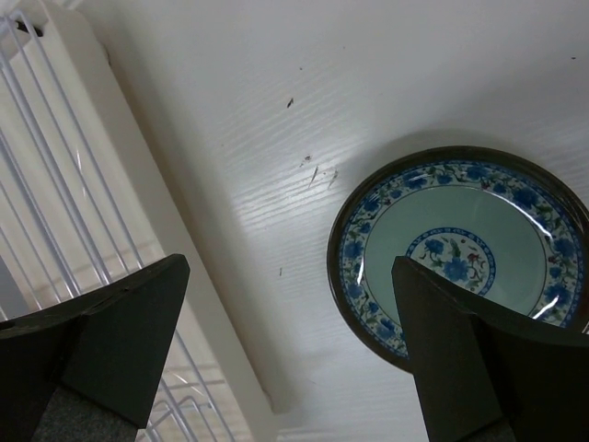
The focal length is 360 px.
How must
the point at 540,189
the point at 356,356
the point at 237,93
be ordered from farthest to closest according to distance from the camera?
the point at 356,356 → the point at 237,93 → the point at 540,189

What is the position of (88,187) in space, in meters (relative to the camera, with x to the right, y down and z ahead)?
(-0.177, -0.026, 0.296)

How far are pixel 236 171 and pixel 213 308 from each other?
10.3cm

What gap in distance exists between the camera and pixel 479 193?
0.674 feet

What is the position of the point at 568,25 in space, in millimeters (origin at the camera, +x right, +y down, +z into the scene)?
(130, -94, 175)

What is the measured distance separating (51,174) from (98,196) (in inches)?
2.08

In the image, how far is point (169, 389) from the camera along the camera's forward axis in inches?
12.90

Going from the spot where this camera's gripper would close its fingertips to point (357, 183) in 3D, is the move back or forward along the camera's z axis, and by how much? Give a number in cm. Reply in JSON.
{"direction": "forward", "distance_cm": 8.5}

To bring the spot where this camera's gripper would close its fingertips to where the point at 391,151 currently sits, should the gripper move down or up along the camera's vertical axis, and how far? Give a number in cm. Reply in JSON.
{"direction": "up", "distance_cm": 6.0}

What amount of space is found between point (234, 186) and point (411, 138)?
0.130m

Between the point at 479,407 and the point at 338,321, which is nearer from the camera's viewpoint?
the point at 479,407

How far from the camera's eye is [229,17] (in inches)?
9.28

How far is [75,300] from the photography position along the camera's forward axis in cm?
9.4

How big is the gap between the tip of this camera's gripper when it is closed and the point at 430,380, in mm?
68

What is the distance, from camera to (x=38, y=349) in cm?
6.7

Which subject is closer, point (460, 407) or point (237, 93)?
point (460, 407)

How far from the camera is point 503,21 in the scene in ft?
0.602

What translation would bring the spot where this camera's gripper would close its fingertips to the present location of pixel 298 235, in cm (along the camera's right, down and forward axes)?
(0.3, -0.7, 11.1)

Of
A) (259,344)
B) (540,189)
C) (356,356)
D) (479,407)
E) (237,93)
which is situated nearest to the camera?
(479,407)

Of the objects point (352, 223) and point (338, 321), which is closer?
point (352, 223)

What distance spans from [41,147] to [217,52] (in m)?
0.180

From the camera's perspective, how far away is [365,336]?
246mm

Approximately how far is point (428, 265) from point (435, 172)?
0.060 meters

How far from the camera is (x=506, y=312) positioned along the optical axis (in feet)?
0.278

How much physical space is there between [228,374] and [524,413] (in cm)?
22.9

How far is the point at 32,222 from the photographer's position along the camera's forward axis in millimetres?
336

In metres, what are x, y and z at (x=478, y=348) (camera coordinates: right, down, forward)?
(0.038, 0.028, 0.077)
